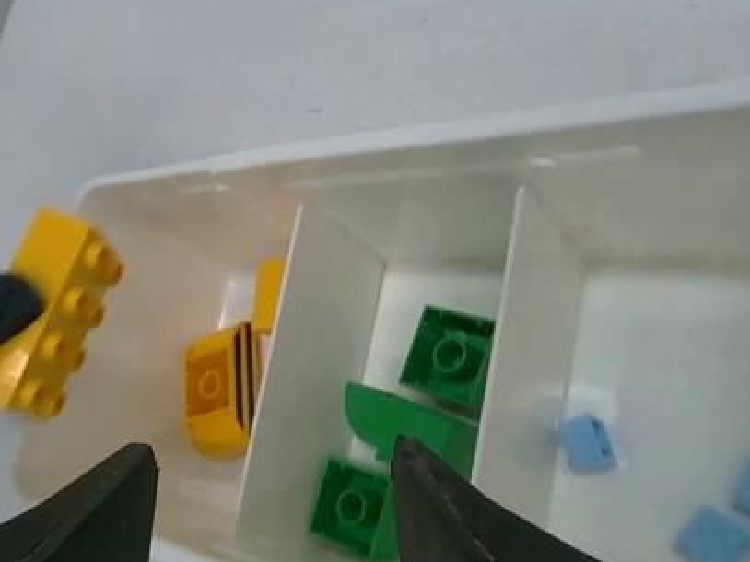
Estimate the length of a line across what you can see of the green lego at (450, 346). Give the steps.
Real span ≈ 3.2 cm
Edge pixels: (438, 398), (459, 314)
Apparent span = √((459 − 438)² + (398 − 314)²) = 87 px
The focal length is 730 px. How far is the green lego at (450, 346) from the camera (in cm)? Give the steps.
Distance = focal length × real span / apparent span = 730 × 3.2 / 87 = 26.9 cm
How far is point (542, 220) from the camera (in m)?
0.222
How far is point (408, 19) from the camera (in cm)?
34.4
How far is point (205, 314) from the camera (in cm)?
36.9
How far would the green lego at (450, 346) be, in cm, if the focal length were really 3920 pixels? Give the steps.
Distance = focal length × real span / apparent span = 3920 × 3.2 / 87 = 144.2 cm
